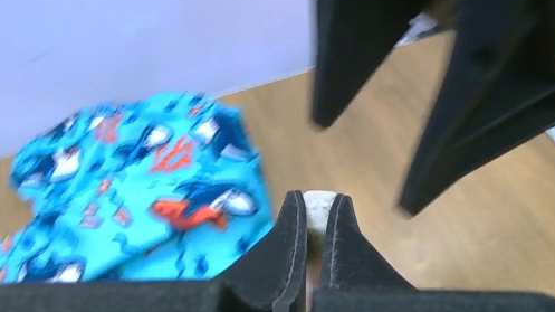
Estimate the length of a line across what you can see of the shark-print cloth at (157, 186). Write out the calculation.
Physical size ≈ 23.1 cm
Endpoints: (17, 191), (264, 183)
Size in pixels = √((264 − 17)² + (191 − 183)²) = 247 px
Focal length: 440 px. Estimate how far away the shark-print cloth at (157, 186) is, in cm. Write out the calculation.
Distance from the camera = focal length × physical size ÷ size in pixels = 440 × 23.1 ÷ 247 = 41.1 cm
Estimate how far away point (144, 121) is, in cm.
42.9
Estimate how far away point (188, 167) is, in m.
0.401
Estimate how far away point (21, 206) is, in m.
0.427
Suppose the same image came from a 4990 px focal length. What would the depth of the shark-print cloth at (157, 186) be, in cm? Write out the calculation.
Distance from the camera = focal length × physical size ÷ size in pixels = 4990 × 23.1 ÷ 247 = 466.7 cm
